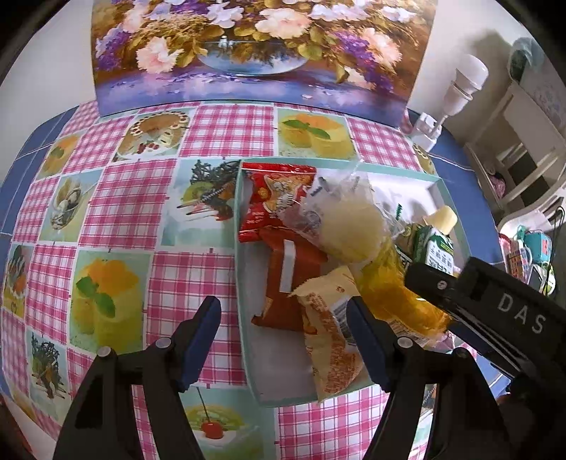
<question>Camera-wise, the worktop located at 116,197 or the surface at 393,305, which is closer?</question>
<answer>the surface at 393,305</answer>
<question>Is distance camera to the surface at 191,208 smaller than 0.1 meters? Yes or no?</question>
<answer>no</answer>
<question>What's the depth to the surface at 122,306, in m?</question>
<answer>~0.166 meters</answer>
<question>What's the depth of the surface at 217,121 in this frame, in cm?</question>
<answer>~27.1 centimeters</answer>
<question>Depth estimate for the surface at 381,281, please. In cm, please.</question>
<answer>~14.9 centimeters</answer>
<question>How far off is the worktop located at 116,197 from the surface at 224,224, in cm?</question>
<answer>~15.0 centimeters</answer>
